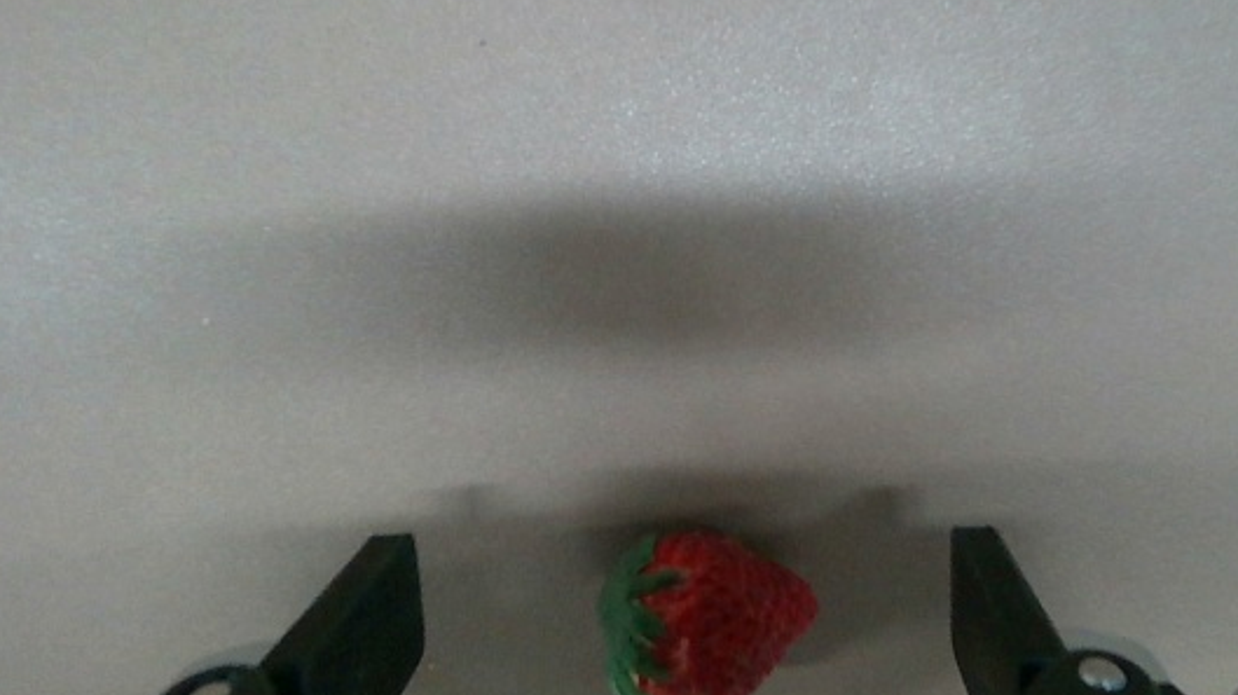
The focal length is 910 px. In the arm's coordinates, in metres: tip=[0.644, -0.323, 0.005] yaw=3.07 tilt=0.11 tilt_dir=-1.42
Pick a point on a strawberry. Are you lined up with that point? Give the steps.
Strawberry: pixel (703, 616)
Spot straight below the gripper: (688, 557)
Error right in the image ≈ 0.003 m
Error up in the image ≈ -0.008 m
Image right, in the arm's axes = (cos(yaw), sin(yaw)) = (cos(3.07), sin(3.07)) = (-0.997, 0.072)
Image up, in the arm's axes = (-sin(yaw), cos(yaw)) = (-0.072, -0.997)
Move = error right × image right + error up × image up = 0.003 × (-0.997, 0.072) + (-0.008) × (-0.072, -0.997) = (-0.002, 0.008) m
Goal = tip + move = (0.644, -0.323) + (-0.002, 0.008) = (0.642, -0.315) m
Length of the move = √((-0.002)² + 0.008²) = 0.008 m
Lined up (within 0.02 m)? 0.008 < 0.02, so yes
